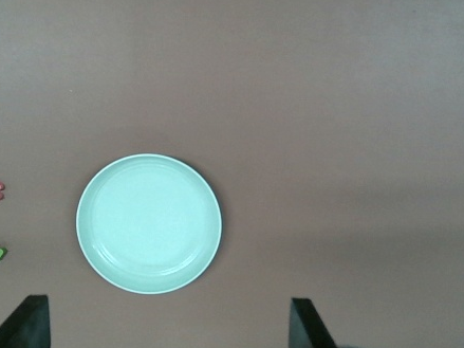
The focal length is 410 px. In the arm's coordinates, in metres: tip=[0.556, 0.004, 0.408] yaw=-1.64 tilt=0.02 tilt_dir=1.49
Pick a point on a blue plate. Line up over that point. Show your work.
Blue plate: at (149, 215)
Spot straight below the gripper: (196, 167)
Gap right in the picture ~ -0.066 m
Gap up in the picture ~ -0.068 m
Picture right, in the arm's axes = (cos(yaw), sin(yaw)) = (cos(-1.64), sin(-1.64)) = (-0.069, -0.998)
Picture up, in the arm's axes = (-sin(yaw), cos(yaw)) = (0.998, -0.069)
Move = gap right * picture right + gap up * picture up = -0.066 * (-0.069, -0.998) + (-0.068) * (0.998, -0.069) = (-0.063, 0.071) m
Target = tip + move = (0.556, 0.004) + (-0.063, 0.071) = (0.493, 0.075) m
Distance to move = sqrt((-0.063)**2 + 0.071**2) = 0.095 m
Lined up already (within 0.02 m)? 0.095 >= 0.02, so no
